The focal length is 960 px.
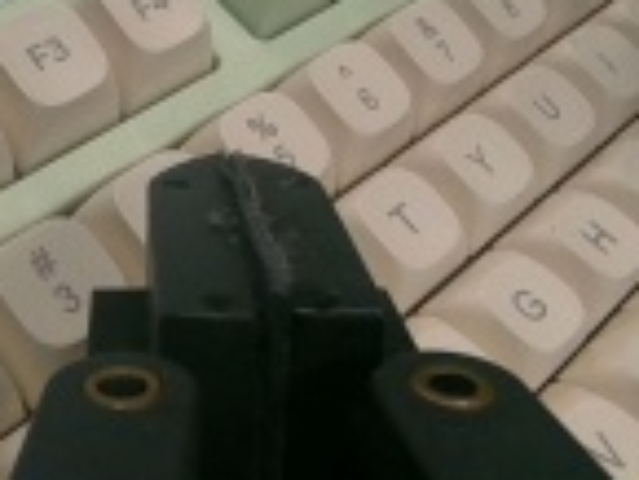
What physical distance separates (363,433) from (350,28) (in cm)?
9.5

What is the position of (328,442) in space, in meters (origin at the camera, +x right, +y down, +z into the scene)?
(0.000, 0.017, 0.081)

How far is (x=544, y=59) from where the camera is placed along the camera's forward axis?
0.169 m

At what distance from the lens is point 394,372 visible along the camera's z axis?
0.253ft

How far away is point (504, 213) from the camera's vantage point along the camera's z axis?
14.7 centimetres

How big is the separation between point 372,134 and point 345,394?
6.6cm

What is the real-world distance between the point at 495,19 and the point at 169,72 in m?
0.057

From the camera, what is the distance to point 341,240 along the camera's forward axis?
3.54 inches

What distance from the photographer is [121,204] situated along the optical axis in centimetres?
11.5

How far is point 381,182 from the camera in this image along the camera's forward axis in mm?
138

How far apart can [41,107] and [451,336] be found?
0.060 m

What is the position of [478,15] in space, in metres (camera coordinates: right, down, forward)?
(0.025, -0.036, 0.162)

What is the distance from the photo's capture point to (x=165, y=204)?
9.5 cm

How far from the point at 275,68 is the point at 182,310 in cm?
7.6

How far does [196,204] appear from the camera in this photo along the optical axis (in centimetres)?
9.5

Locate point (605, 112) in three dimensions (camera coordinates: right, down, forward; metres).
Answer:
(0.045, -0.021, 0.167)

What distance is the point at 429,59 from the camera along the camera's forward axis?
152mm
